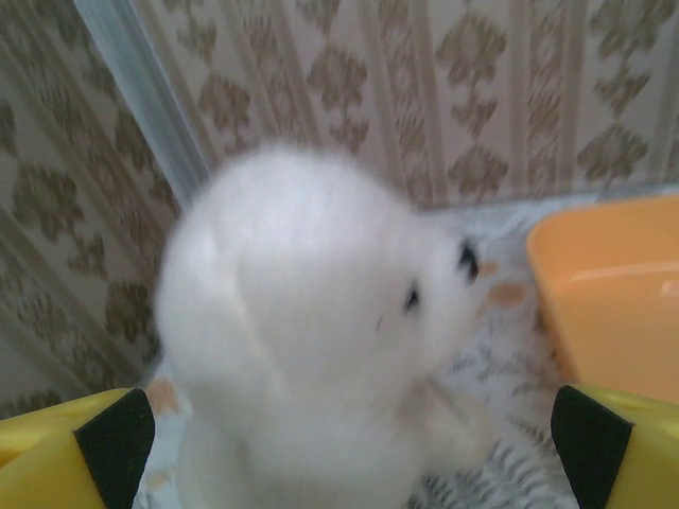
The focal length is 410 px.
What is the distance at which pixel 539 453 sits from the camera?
0.246 meters

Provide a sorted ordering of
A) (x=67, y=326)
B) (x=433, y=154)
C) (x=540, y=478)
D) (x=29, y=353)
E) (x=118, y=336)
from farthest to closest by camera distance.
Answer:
(x=433, y=154), (x=118, y=336), (x=67, y=326), (x=29, y=353), (x=540, y=478)

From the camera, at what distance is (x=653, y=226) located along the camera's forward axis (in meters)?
0.309

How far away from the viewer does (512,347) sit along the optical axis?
311 mm

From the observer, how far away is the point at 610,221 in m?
0.312

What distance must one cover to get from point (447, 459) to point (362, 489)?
0.124 m

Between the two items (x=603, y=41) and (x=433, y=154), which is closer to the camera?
(x=603, y=41)

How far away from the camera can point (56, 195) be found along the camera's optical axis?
14.74 inches

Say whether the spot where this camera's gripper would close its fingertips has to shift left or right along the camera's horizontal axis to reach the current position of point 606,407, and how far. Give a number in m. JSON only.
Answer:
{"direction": "right", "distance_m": 0.047}

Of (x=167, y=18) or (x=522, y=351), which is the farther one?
(x=167, y=18)

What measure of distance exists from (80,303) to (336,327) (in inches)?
14.55

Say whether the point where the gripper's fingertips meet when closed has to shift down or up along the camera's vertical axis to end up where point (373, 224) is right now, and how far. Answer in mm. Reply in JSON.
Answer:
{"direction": "up", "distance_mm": 44}

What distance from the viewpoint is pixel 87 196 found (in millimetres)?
405

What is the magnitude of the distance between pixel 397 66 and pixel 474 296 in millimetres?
345

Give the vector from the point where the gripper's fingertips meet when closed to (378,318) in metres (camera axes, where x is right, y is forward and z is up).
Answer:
(0.009, 0.031, 0.015)

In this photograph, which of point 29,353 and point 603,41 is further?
point 603,41

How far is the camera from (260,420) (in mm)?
117

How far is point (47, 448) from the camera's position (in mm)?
66

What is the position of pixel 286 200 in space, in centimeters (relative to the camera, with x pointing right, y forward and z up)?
(-1.7, 12.2, 1.6)

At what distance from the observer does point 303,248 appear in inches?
4.54

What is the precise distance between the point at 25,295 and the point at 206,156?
0.890 feet

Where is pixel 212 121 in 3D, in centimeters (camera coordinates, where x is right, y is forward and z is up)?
(-16.1, 50.9, 16.6)

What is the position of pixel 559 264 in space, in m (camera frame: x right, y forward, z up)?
(0.170, 0.324, -0.007)

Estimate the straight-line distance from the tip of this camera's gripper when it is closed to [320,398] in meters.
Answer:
0.023

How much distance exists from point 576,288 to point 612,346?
0.178ft

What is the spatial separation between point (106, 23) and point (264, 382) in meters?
0.477

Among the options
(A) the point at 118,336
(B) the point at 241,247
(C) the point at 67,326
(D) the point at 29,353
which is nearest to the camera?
(B) the point at 241,247
